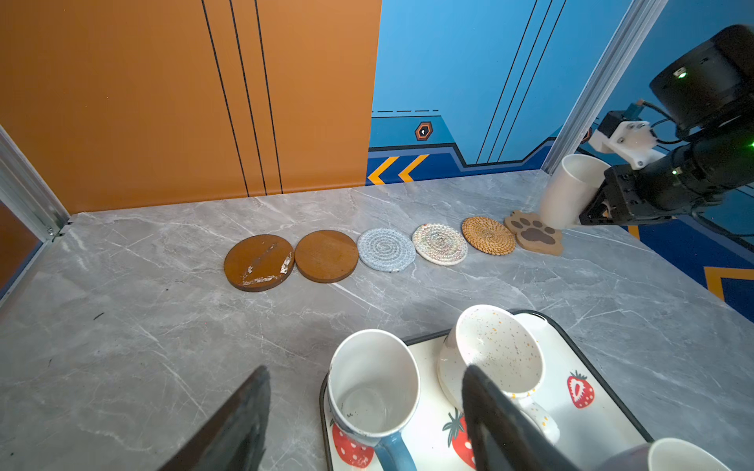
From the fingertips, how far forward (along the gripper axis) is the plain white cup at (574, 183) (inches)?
12.5 in
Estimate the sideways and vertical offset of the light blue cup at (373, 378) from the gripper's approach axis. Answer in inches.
0.3 in right, 7.4 in down
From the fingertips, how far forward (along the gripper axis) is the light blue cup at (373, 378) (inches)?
5.4 in
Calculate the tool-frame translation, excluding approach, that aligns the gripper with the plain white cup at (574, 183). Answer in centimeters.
31.4 cm right, 3.0 cm down
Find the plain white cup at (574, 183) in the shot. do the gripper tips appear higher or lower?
lower
